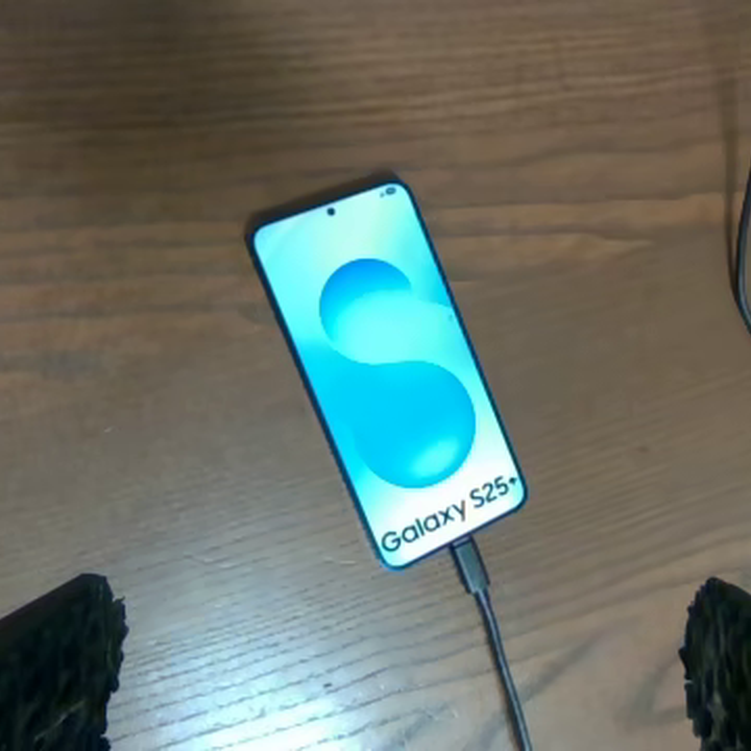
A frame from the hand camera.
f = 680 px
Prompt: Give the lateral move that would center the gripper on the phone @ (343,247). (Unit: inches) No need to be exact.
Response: left: 1

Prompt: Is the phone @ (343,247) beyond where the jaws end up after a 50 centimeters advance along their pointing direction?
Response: no

